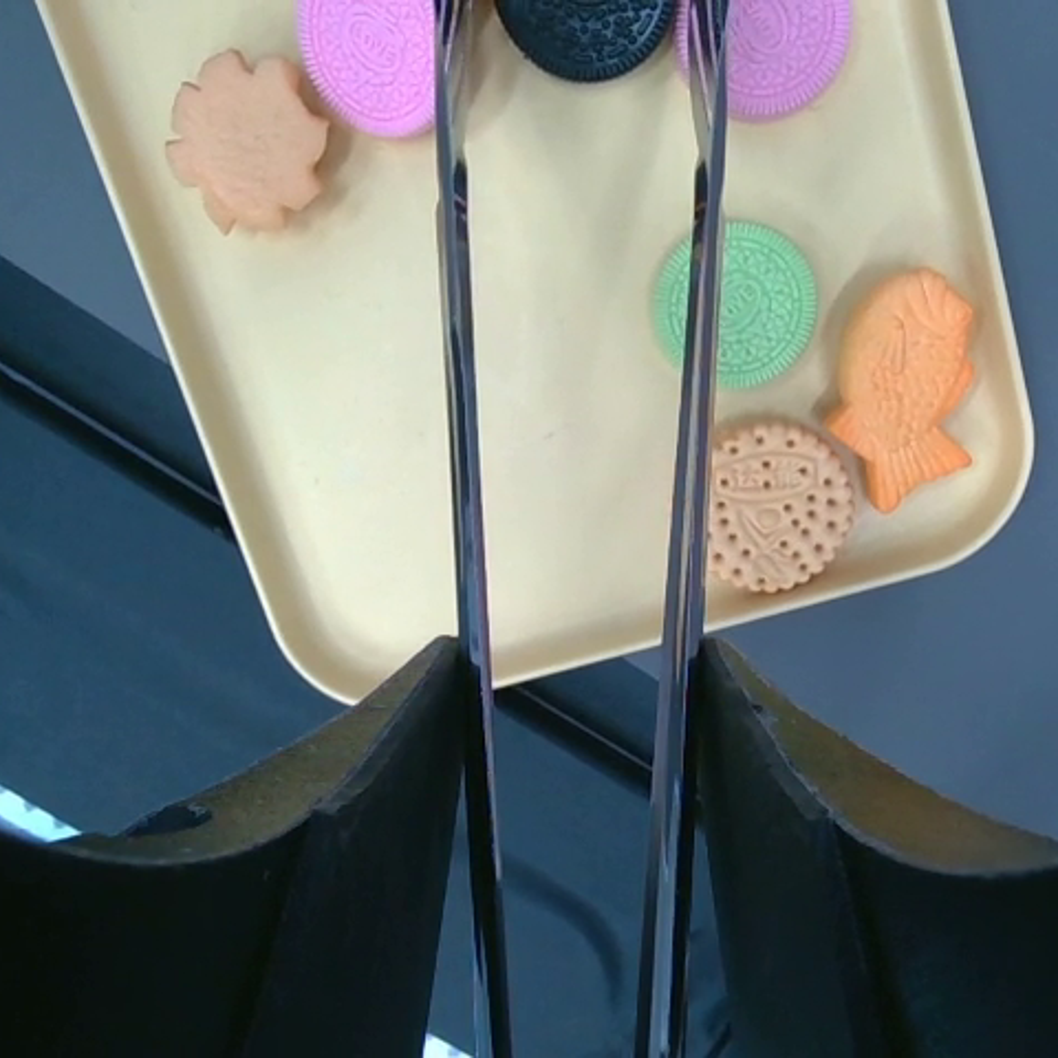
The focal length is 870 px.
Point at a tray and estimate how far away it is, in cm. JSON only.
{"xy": [300, 331], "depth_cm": 24.6}
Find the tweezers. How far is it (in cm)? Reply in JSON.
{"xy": [713, 87], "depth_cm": 22.1}
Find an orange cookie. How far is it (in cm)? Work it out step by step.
Pixel: (781, 486)
Opposite edges: (781, 422), (781, 589)
Span in pixels = 589 − 422 = 167 px
Real span ≈ 4.7 cm
Distance from the camera = focal length × real span / span in pixels = 870 × 4.7 / 167 = 24.5 cm
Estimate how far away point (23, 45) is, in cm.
23.8
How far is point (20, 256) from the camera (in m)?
0.25
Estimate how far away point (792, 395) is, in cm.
24.1
